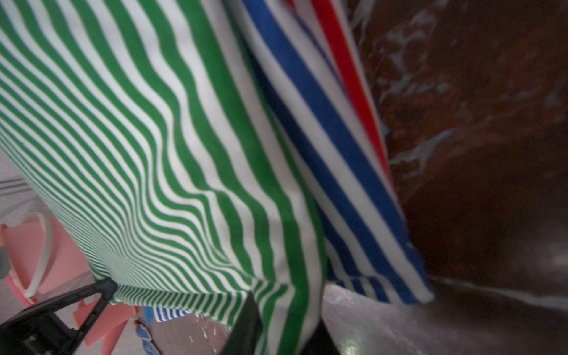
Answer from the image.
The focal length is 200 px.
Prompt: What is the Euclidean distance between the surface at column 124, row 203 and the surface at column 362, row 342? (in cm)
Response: about 16.8 cm

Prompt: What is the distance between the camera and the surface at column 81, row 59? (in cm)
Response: about 8.2 cm

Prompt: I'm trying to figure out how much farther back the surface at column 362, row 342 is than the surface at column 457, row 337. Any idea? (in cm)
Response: about 2.9 cm

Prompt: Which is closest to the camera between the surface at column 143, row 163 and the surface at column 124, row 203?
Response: the surface at column 143, row 163

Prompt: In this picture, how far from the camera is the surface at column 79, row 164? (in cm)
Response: about 13.8 cm

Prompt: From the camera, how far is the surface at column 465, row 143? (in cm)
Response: about 6.1 cm

